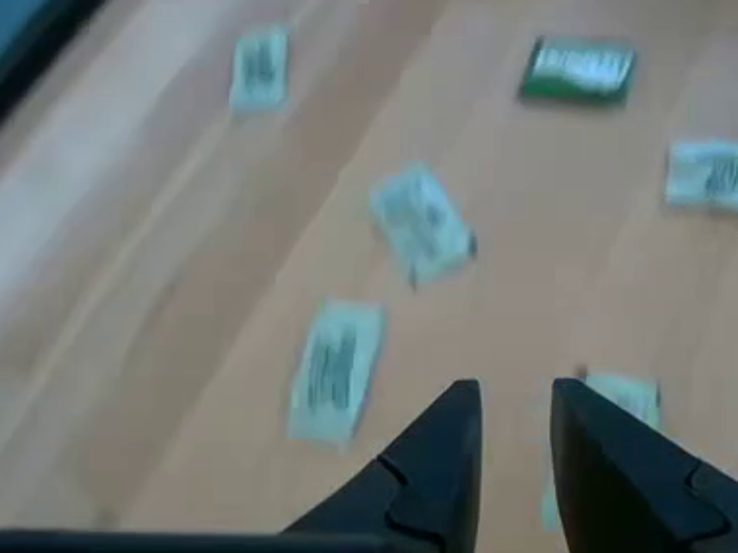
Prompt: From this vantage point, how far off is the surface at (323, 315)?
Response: about 294 mm

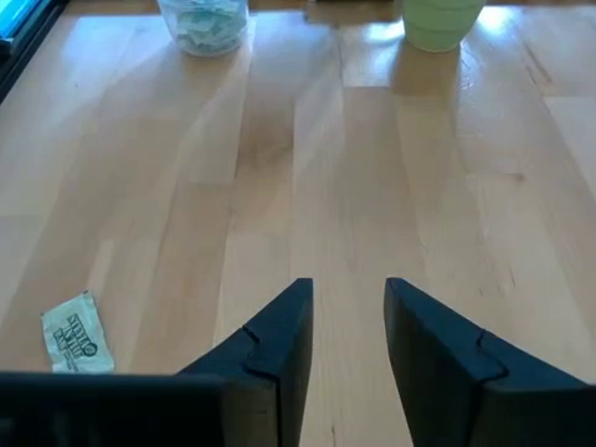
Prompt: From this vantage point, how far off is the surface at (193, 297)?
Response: about 270 mm

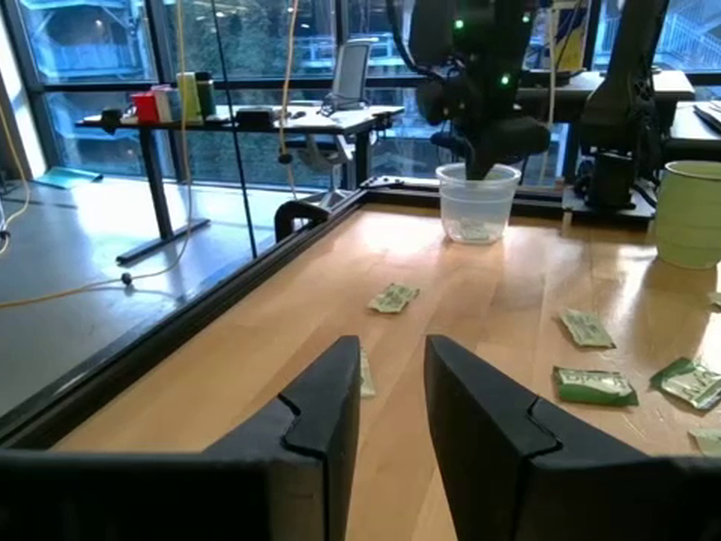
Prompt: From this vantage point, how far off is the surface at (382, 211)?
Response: about 768 mm

